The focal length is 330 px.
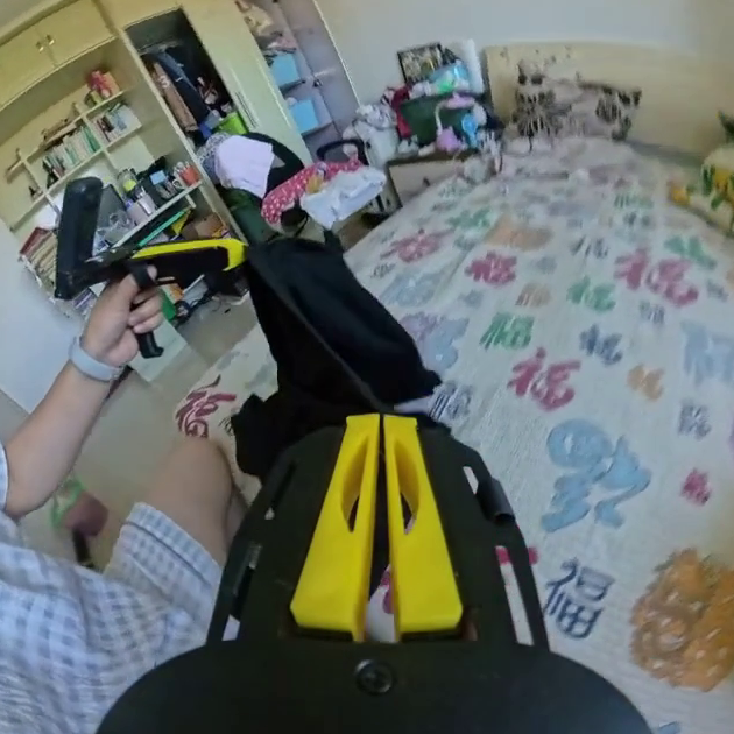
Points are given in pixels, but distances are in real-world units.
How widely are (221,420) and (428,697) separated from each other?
2.210ft

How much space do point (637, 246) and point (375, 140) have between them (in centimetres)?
162.1

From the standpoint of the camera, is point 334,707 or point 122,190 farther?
point 122,190

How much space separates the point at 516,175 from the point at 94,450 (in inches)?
110.31

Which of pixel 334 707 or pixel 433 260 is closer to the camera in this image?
pixel 334 707

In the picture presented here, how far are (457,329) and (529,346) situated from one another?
0.451 feet

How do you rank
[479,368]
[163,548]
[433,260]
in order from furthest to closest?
[433,260], [479,368], [163,548]

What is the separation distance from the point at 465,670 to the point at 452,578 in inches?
0.87

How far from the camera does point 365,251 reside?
99.2 centimetres

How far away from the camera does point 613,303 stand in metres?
0.507

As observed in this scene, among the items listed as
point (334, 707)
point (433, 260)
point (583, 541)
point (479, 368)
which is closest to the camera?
point (334, 707)

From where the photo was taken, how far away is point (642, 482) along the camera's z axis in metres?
0.296

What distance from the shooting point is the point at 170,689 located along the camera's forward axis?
31mm

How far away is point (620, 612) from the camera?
21.2 cm

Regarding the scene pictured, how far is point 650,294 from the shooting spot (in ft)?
1.615

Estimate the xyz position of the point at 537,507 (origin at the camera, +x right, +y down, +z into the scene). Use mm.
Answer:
(204, 159, 332)

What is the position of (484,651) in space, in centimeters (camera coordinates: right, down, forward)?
(2.0, 4.7, 3.9)

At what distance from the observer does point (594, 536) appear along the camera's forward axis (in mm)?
281

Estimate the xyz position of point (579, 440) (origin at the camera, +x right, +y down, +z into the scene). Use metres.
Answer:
(0.278, 0.086, 0.367)

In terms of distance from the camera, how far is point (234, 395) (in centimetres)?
67.3

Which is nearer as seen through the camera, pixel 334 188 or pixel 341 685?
pixel 341 685

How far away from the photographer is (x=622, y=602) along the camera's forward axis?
0.714ft

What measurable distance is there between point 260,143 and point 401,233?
1.127 meters
